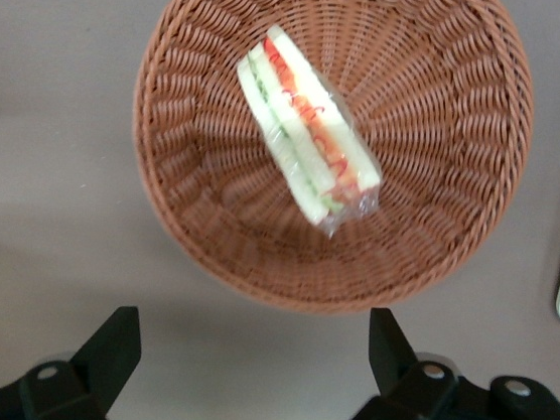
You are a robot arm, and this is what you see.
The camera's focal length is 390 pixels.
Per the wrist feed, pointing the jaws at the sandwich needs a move up.
